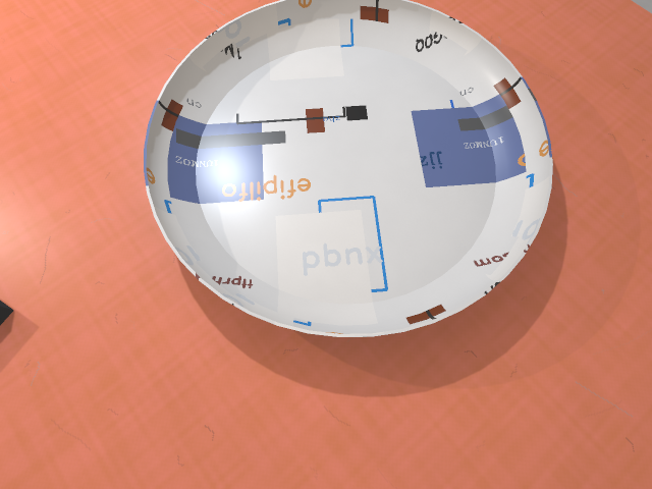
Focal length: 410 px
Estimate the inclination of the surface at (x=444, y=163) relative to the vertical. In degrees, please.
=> 90°
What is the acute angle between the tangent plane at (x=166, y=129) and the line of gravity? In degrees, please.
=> 35°
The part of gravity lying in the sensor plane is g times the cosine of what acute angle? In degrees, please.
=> 69°
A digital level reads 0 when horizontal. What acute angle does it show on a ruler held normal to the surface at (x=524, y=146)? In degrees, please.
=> 42°
